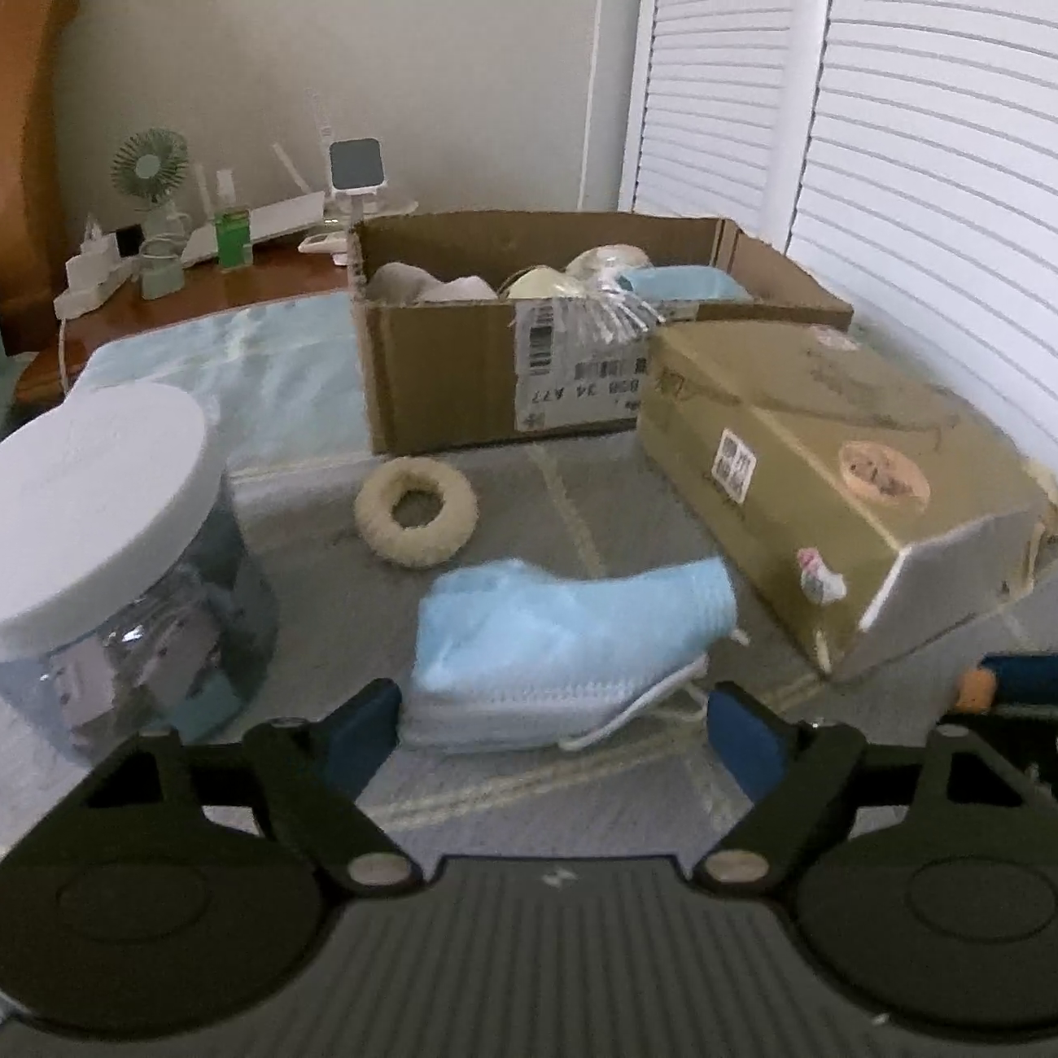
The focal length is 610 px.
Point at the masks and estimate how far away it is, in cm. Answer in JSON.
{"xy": [566, 644], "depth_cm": 14.2}
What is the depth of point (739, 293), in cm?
27.0
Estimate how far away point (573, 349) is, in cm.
22.5
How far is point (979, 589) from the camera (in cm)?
17.6
